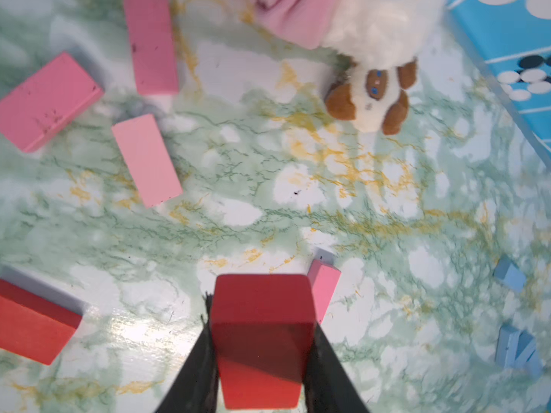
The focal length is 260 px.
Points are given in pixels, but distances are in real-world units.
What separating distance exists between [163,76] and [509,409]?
794mm

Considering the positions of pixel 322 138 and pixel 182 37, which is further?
pixel 322 138

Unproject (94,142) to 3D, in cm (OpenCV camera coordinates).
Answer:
(-13.1, -4.3, 17.2)

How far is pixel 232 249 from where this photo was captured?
23.6cm

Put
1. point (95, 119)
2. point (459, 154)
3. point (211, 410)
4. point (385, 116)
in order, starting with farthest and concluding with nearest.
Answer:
point (459, 154) > point (385, 116) > point (95, 119) > point (211, 410)

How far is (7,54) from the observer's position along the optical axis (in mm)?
142

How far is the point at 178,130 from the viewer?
19.6cm

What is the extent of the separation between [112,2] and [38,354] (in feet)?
0.766

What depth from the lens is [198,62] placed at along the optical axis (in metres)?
0.193

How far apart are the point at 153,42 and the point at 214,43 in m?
0.049

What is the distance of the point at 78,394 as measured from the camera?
0.201m

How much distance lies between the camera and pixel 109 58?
167 mm

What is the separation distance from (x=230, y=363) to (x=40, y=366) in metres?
0.201

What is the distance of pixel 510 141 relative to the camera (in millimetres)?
404

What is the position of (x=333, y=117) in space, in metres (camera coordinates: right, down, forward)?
(0.057, -0.083, 0.251)

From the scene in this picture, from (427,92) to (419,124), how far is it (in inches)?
1.48

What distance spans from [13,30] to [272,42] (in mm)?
182

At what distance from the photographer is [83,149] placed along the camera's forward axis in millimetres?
170

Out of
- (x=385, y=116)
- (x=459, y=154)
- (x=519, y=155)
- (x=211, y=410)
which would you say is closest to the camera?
(x=211, y=410)

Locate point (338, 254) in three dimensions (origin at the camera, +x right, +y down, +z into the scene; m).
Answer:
(0.070, 0.050, 0.301)

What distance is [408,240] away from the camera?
1.130 feet

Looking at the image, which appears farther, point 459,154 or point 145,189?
point 459,154
